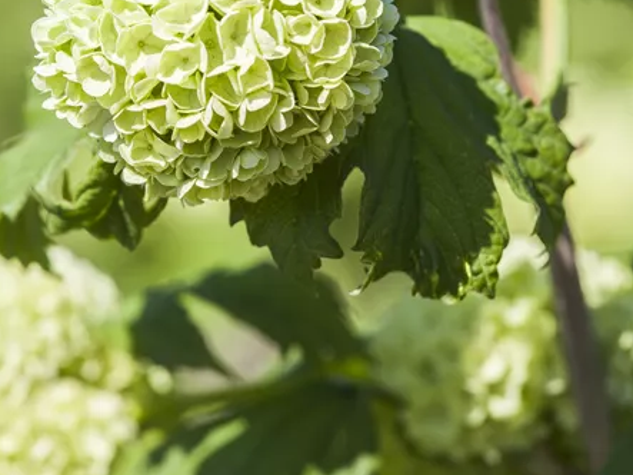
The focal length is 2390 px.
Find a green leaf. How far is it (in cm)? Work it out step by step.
Location: (432, 176)
Opposite edges: (435, 19), (437, 294)
Span in pixels = sqrt((437 - 435)^2 + (294 - 19)^2) = 275 px
Physical span ≈ 4.7 cm
Depth = focal length * physical span / span in pixels = 2390 * 4.7 / 275 = 40.8 cm
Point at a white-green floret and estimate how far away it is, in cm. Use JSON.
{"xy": [216, 22], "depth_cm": 38.1}
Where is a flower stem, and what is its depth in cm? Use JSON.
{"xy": [566, 246], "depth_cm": 45.0}
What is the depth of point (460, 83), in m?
0.418
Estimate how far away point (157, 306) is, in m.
0.513
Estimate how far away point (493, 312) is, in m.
0.499
